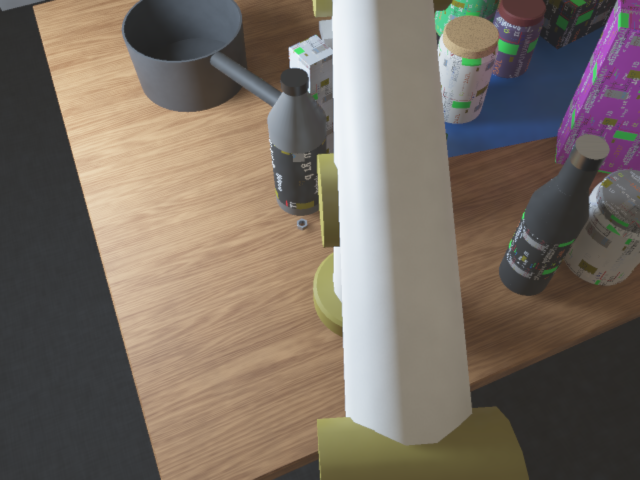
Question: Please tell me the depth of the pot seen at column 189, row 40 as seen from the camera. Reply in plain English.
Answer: It's about 98.4 centimetres away.

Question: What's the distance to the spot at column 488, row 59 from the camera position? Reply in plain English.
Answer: Roughly 78.8 centimetres from the viewpoint.

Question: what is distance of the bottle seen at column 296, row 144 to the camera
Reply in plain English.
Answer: I'd estimate 68.2 centimetres.

